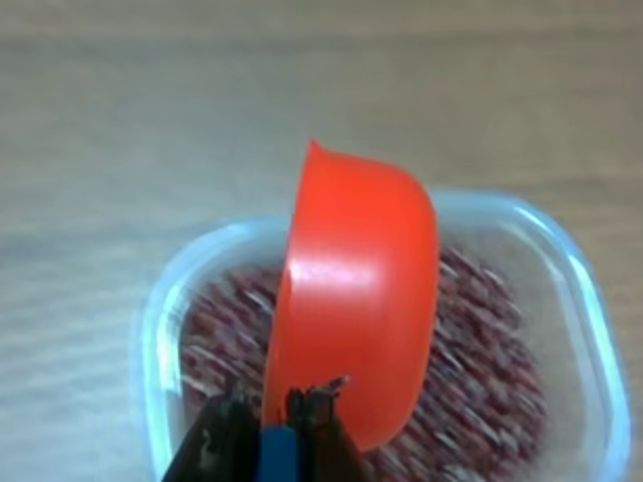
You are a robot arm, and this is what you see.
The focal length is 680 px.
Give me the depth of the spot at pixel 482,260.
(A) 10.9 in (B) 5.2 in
A
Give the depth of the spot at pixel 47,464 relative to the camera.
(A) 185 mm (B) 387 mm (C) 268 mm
C
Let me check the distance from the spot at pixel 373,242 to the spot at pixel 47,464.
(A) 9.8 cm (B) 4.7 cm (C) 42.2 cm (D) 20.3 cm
D
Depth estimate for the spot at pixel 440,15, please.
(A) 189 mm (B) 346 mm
B
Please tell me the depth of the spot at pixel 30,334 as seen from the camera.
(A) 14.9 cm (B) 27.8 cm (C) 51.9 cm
B
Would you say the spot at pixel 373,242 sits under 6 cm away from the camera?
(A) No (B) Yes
A
